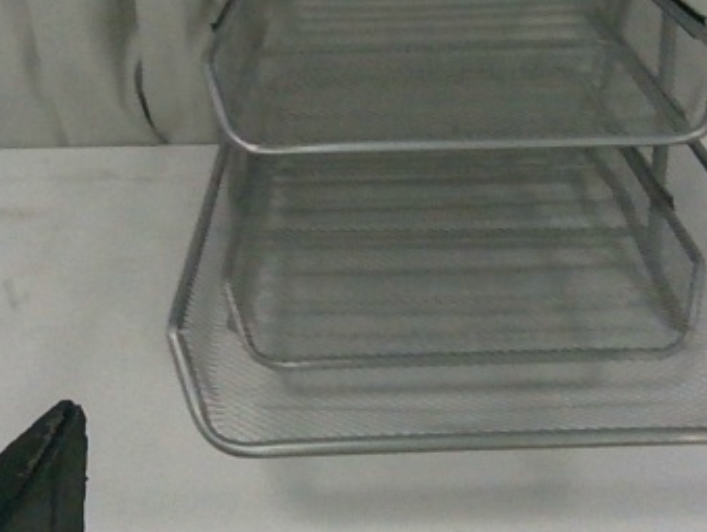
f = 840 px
What's the distance to the spot at (569,472) from the camera position (millimeters)?
439
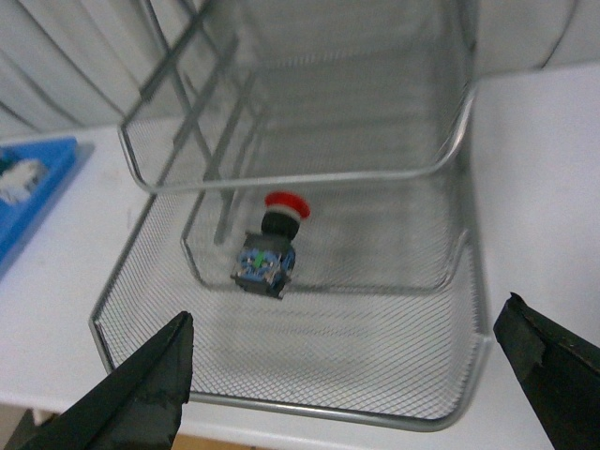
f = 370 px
What's the distance to the spot at (275,315) from the camera position (millimeters)?
375
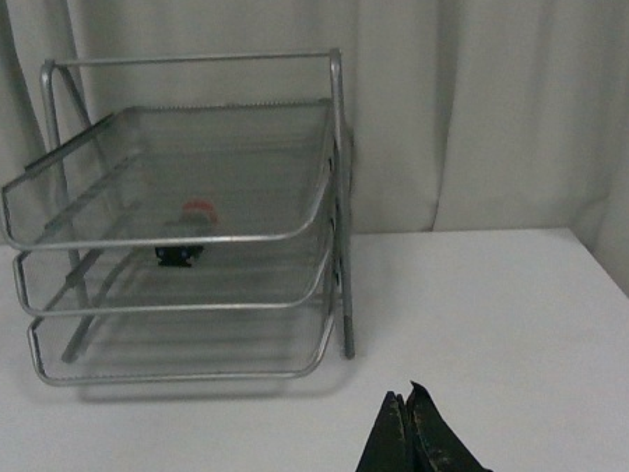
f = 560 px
What's the distance to the spot at (628,17) from the camera position (millimeters)?
620
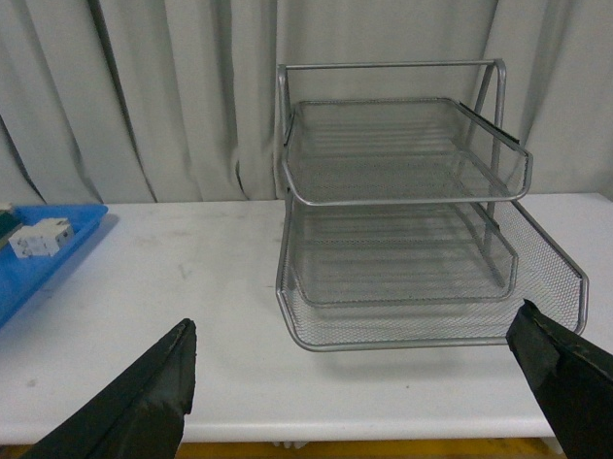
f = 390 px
What's the distance to the rack at (404,152) from the camera position (millimeters)?
704
